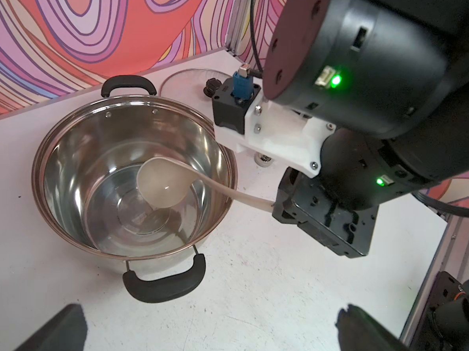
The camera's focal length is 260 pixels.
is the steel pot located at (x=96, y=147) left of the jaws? Yes
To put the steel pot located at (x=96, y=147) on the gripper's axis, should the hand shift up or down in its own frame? Down
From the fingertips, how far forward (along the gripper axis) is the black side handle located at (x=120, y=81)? 37.9 centimetres
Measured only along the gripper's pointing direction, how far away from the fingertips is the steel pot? 32.2 centimetres
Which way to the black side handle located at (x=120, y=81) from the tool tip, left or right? Left
